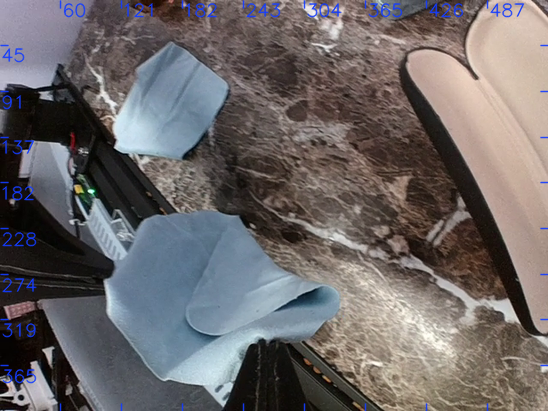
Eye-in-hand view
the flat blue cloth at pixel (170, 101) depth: 25.8 centimeters
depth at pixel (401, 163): 16.1 centimeters
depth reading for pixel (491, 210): 9.6 centimeters
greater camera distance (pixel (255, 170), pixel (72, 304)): pixel (72, 304)
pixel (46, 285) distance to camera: 9.5 centimeters
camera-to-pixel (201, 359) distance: 10.3 centimeters
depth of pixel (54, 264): 9.7 centimeters
